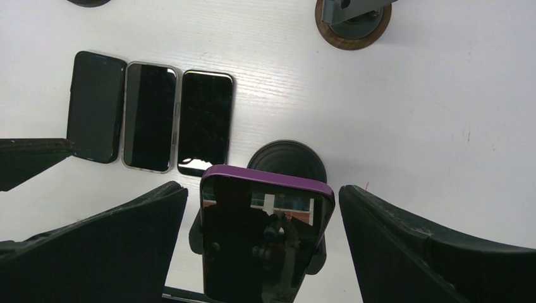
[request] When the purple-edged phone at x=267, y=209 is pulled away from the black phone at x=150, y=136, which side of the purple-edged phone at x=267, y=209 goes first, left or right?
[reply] right
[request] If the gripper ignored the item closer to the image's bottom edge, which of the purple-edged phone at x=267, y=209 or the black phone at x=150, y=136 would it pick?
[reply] the black phone
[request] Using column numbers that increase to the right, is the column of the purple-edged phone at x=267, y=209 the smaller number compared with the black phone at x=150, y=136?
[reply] no
